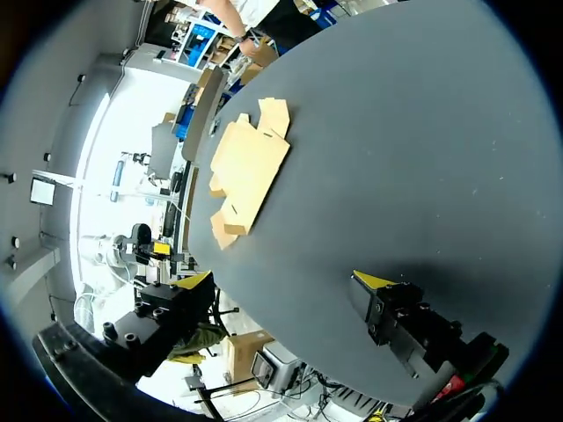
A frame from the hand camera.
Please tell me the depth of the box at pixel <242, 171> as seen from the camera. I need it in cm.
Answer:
44.7 cm.
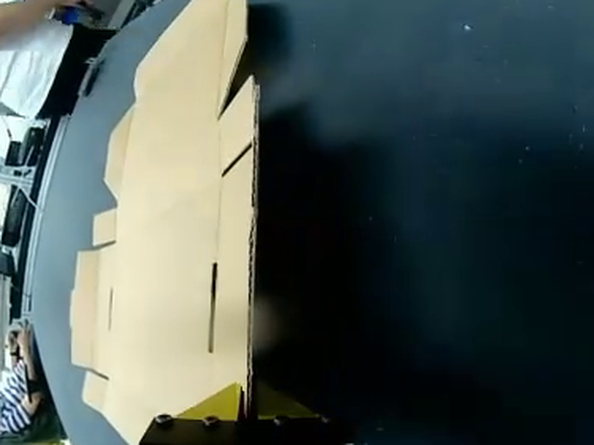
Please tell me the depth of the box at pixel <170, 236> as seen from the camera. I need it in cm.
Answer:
21.1 cm.
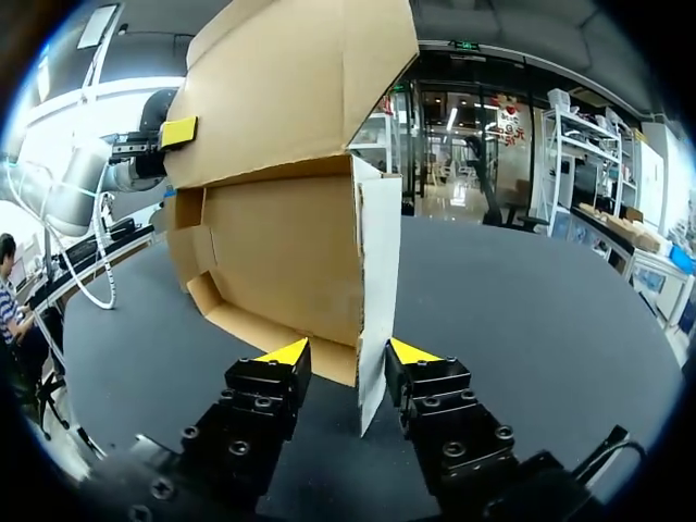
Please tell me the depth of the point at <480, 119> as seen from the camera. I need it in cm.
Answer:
232.1 cm.
